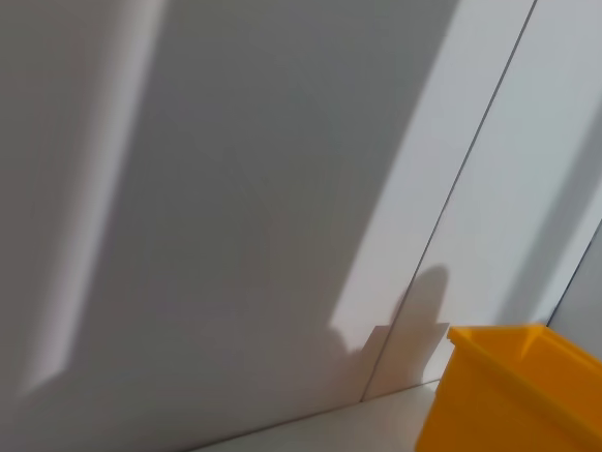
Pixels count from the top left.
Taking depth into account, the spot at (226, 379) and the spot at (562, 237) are 0.501 m apart.
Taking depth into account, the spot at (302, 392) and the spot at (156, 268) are 0.218 m apart.
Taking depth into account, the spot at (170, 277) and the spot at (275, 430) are 0.204 m apart.
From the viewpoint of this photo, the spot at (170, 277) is 0.361 m away.
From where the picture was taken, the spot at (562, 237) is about 0.770 m away.
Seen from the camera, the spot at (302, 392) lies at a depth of 0.518 m.
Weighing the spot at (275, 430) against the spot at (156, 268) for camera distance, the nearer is the spot at (156, 268).
